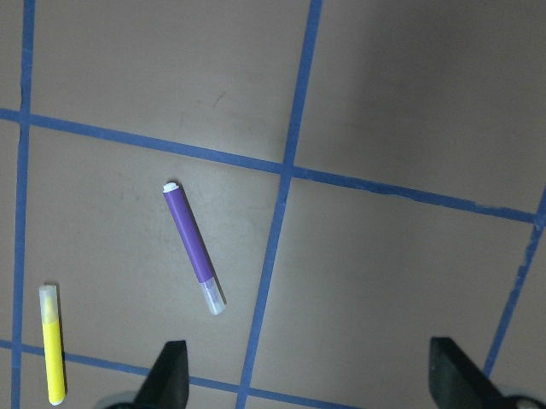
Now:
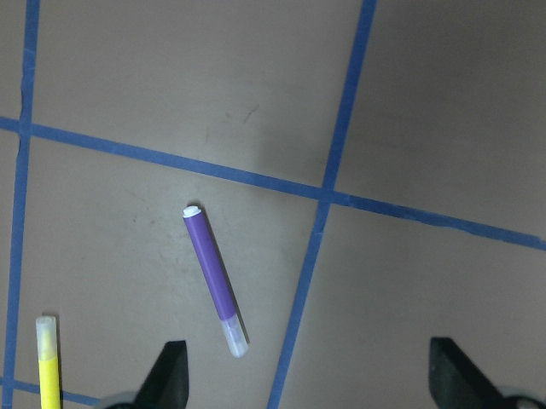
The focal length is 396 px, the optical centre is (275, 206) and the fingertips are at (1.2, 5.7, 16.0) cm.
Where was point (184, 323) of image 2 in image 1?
[169, 287]
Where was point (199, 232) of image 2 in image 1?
[178, 206]
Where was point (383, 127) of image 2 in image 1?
[334, 108]
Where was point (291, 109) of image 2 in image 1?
[253, 94]
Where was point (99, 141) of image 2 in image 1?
[89, 128]
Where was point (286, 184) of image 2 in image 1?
[252, 161]
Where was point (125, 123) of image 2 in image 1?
[111, 112]
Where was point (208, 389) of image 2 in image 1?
[193, 347]
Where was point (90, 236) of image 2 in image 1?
[83, 213]
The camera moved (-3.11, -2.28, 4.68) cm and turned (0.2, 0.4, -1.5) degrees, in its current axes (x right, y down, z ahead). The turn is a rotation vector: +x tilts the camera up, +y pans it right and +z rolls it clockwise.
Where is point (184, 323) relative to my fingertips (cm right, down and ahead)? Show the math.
In image 1: (169, 287)
Lens distortion: small
Corrected for the turn = (169, 287) rotated by (-0.2, -0.4, 1.5) degrees = (164, 286)
Disparity in y = 286 - 323 = -37 px
Pixels from centre = 286 - 206 = 80 px
Depth = (focal length × move down - pixels from centre × move ahead) / disparity = (396 × (-2.28) - 80 × 4.68) / (-37) = (-902.88 - 374.4) / (-37) = -1277.28 / (-37) = 34.5 cm
Right of the camera = (x - centre x) × depth / focal length = (184 - 275) × 34.5 / 396 = -7.9 cm
Down from the camera = (y - centre y) × depth / focal length = (323 - 206) × 34.5 / 396 = 10.2 cm
From the fingertips = (right, down, depth) - fingertips = (-7.9, 10.2, 34.5) - (1.2, 5.7, 16.0) = (-9.1, 4.5, 18.5) cm
Between the fingers? no
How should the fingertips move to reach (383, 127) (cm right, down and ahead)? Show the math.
In image 1: (334, 108)
Lens distortion: small
Corrected for the turn = (334, 108) rotated by (-0.2, -0.4, 1.5) degrees = (334, 111)
Disparity in x = 334 - 383 = -49 px
Pixels from centre = 334 - 275 = 59 px
Depth = (focal length × move right - pixels from centre × move ahead) / disparity = (396 × (-3.11) - 59 × 4.68) / (-49) = (-1231.56 - 276.12) / (-49) = -1507.68 / (-49) = 30.8 cm
Right of the camera = (x - centre x) × depth / focal length = (383 - 275) × 30.8 / 396 = 8.4 cm
Down from the camera = (y - centre y) × depth / focal length = (127 - 206) × 30.8 / 396 = -6.1 cm
From the fingertips = (right, down, depth) - fingertips = (8.4, -6.1, 30.8) - (1.2, 5.7, 16.0) = (7.2, -11.8, 14.8) cm
Between the fingers? no
